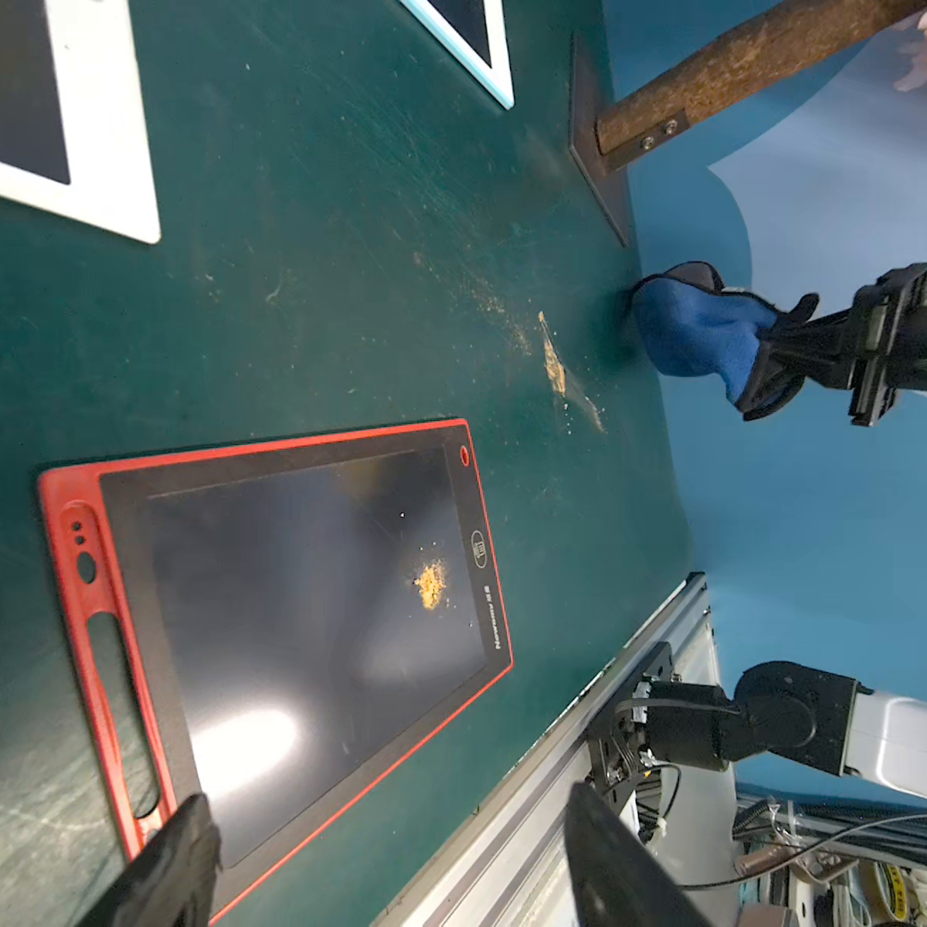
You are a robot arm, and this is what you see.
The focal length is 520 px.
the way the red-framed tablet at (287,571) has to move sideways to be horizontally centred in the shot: right.
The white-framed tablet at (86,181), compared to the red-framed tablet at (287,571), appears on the left side in the image.
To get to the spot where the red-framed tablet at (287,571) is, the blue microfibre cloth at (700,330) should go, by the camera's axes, 329 millimeters left, 175 millimeters down and 276 millimeters back.
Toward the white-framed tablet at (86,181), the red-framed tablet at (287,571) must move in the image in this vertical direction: up.
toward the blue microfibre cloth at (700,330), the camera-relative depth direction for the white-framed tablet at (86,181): farther
